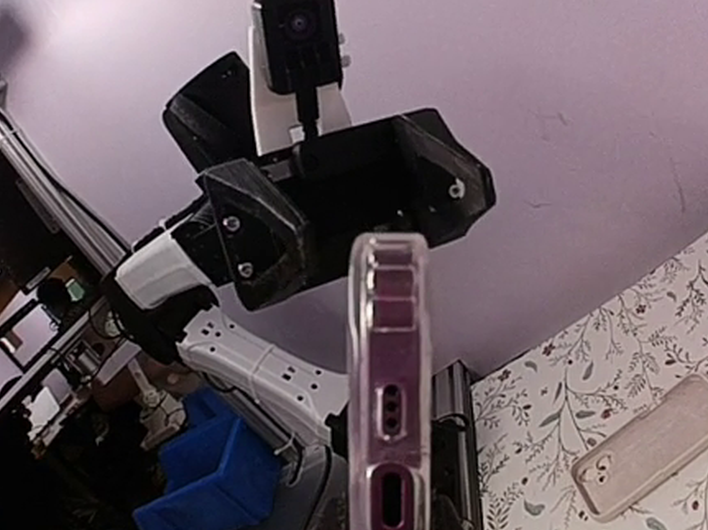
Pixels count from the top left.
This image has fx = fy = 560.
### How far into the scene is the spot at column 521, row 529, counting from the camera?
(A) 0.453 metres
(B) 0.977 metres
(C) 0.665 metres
A

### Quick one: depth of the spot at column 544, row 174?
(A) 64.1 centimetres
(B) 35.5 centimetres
A

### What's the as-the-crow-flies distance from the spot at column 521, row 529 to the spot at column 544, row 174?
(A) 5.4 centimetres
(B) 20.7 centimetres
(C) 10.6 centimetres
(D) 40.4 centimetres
D

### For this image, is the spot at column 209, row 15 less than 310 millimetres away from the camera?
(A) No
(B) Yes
A

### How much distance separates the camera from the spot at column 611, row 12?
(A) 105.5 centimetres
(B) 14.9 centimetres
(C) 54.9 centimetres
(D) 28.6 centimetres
C

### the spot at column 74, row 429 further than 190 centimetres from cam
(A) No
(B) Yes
B

